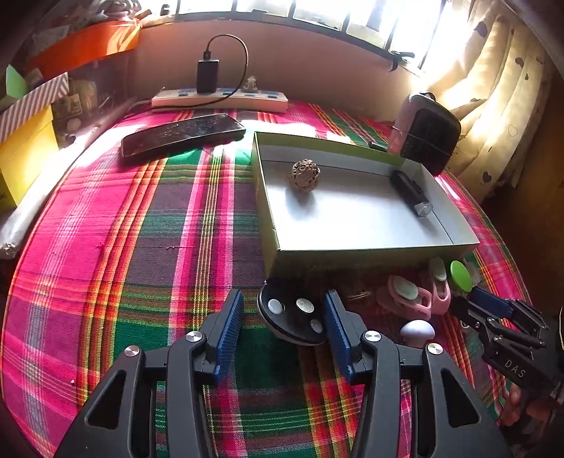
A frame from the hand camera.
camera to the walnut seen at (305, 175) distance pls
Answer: 18.0 cm
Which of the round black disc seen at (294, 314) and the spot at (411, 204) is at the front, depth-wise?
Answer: the round black disc seen at (294, 314)
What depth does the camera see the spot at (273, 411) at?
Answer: 8.9 cm
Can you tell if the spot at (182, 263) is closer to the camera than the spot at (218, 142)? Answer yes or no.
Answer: yes
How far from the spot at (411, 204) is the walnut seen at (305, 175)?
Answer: 15.0 cm
